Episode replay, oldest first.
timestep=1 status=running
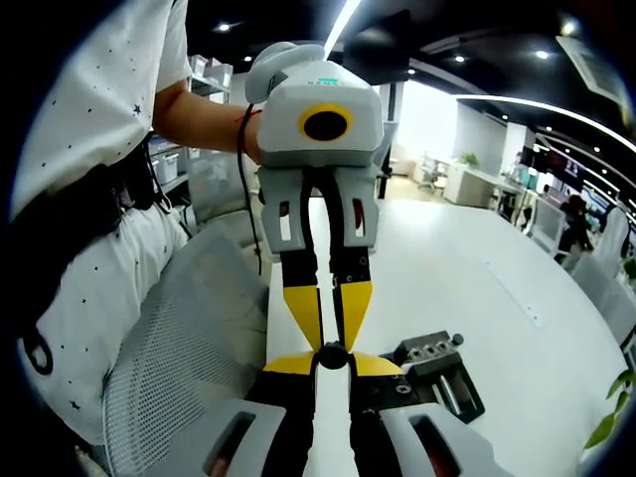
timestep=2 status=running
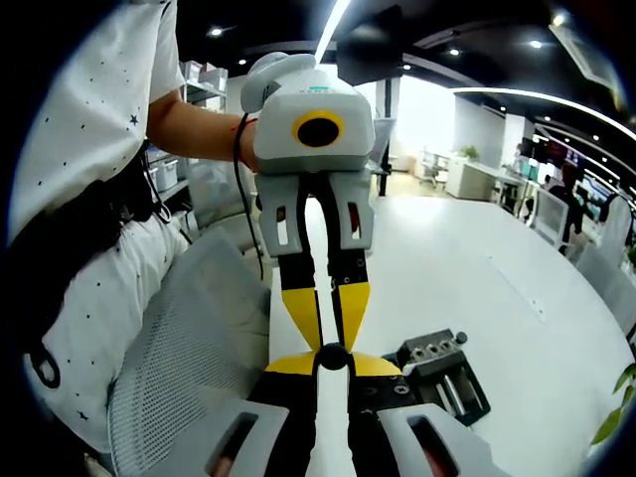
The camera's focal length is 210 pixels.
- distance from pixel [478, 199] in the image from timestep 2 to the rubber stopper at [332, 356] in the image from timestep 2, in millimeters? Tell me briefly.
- I get 4425 mm.
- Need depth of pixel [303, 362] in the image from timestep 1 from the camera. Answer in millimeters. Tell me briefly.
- The camera is 90 mm from pixel [303, 362] in the image from timestep 1.
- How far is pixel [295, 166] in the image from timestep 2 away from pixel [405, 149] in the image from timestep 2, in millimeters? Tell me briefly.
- It comes to 4858 mm.
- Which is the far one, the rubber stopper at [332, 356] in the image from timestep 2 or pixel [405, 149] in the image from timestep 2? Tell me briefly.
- Pixel [405, 149] in the image from timestep 2 is the more distant one.
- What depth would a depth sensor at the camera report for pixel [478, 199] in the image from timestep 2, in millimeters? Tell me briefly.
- Looks like 3262 mm.
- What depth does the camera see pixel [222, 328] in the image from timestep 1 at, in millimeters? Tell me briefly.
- The camera is 260 mm from pixel [222, 328] in the image from timestep 1.
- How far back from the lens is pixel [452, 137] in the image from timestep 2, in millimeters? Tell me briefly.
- The camera is 3822 mm from pixel [452, 137] in the image from timestep 2.
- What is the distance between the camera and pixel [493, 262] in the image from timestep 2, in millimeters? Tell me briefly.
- That's 475 mm.
